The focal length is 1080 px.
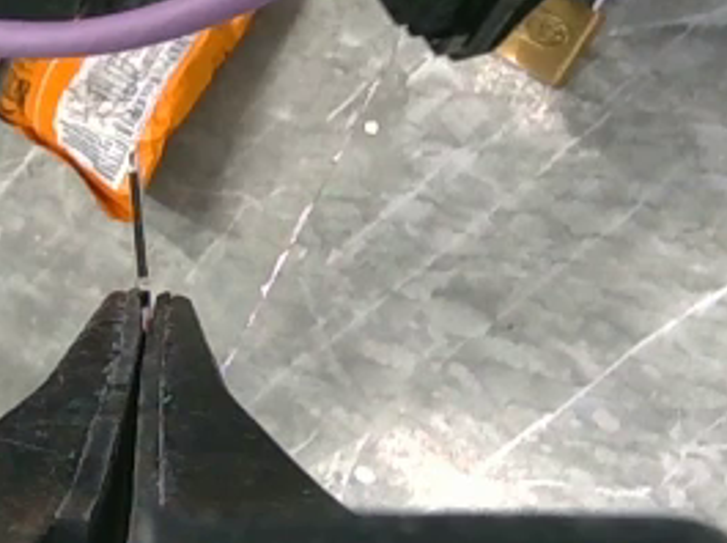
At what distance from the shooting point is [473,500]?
41.6 centimetres

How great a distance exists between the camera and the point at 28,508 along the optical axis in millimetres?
76

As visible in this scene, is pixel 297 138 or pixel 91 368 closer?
pixel 91 368

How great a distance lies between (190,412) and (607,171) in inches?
12.91

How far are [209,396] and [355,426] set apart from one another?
346 millimetres

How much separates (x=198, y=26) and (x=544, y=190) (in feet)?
0.780

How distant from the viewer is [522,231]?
1.379 ft

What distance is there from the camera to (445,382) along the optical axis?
42.8 centimetres

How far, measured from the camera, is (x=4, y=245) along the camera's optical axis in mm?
579

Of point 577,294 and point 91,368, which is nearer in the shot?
point 91,368

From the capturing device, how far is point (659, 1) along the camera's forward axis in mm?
405

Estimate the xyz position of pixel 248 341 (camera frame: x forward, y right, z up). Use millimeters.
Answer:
(481, -52, -31)

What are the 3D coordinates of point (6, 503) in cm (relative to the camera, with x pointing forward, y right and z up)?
(7.7, -2.6, -1.7)

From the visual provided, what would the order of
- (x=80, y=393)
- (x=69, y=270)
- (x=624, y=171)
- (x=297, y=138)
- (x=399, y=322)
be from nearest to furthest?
(x=80, y=393)
(x=624, y=171)
(x=399, y=322)
(x=297, y=138)
(x=69, y=270)

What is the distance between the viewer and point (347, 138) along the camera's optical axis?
18.39 inches

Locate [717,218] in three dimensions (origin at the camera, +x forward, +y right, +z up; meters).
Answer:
(0.385, 0.117, 0.019)

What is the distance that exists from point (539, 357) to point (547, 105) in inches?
3.75

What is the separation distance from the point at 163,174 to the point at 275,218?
0.075 meters

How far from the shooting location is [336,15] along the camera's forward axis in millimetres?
480

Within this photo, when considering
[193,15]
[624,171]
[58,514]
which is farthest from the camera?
[624,171]

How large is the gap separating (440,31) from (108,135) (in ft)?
0.625

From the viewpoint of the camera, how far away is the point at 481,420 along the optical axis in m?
0.419
